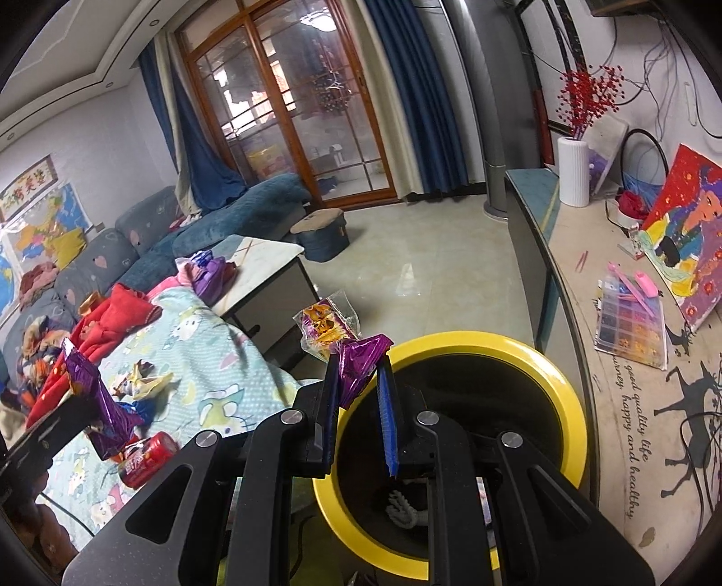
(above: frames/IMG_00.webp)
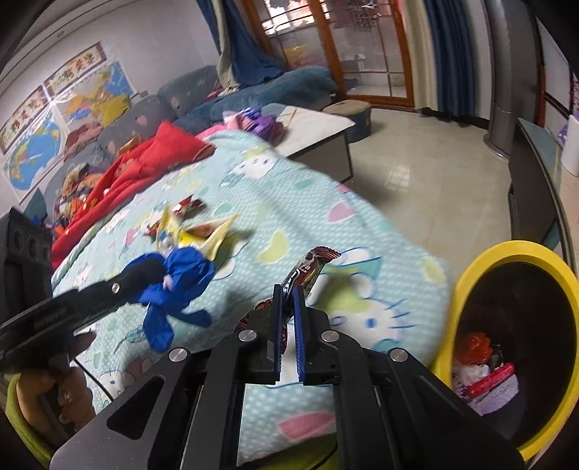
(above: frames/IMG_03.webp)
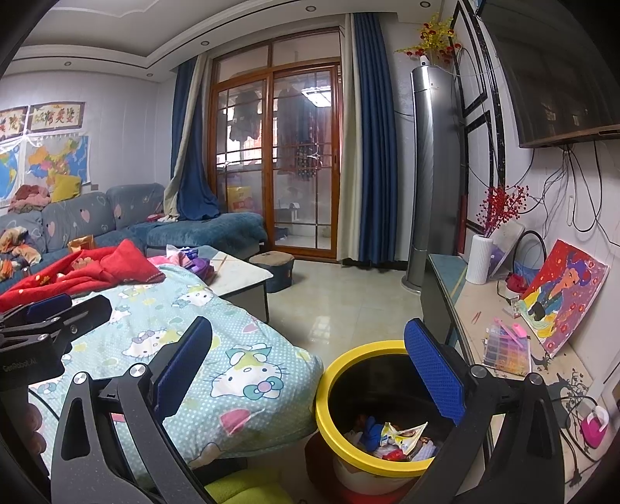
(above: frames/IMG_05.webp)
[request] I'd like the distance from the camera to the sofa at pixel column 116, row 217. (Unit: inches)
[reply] 83.2 inches
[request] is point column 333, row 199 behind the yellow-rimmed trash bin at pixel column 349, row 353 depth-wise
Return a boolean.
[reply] True
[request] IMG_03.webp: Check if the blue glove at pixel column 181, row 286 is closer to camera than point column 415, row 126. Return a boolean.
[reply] True
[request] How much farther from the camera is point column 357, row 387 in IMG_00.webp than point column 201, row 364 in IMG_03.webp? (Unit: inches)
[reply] 1.8 inches
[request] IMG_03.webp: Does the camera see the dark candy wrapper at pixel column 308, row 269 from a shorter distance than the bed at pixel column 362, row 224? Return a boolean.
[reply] True
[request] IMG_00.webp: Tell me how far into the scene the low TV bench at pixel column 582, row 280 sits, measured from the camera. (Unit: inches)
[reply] 15.6 inches
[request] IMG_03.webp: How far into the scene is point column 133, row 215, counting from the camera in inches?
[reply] 15.4 inches
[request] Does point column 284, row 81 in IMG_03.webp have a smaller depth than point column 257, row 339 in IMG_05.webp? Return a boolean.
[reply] False
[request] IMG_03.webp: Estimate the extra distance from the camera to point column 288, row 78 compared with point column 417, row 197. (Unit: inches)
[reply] 22.7 inches
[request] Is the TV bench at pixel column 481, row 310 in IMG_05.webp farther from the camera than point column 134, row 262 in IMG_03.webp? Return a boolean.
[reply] True
